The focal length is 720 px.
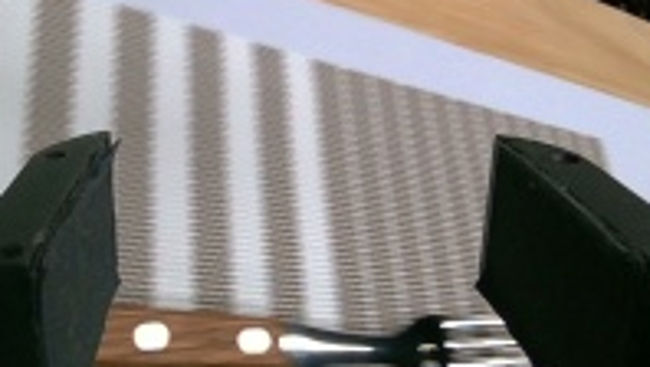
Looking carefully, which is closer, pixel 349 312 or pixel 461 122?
pixel 349 312

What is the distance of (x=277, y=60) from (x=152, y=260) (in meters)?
0.08

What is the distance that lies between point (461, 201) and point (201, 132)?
3.94 inches

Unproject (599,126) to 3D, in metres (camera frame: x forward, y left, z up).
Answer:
(0.328, -0.119, 0.026)

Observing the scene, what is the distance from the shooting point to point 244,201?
20.2 centimetres

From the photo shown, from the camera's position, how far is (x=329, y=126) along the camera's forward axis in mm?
232

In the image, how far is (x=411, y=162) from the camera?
9.77 inches

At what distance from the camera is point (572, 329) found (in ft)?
0.29

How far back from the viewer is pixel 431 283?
0.764 feet

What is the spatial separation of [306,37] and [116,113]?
3.12 inches

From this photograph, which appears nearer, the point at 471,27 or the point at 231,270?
the point at 231,270

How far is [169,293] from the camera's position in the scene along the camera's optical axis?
179mm

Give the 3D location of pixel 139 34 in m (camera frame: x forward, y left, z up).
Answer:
(0.201, 0.054, 0.044)

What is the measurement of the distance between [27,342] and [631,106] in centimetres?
33.5

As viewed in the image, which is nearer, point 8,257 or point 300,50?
point 8,257

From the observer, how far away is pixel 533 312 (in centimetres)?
9.8

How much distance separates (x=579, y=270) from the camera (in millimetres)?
86

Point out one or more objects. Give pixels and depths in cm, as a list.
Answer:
- fork (316, 345): 19.7 cm
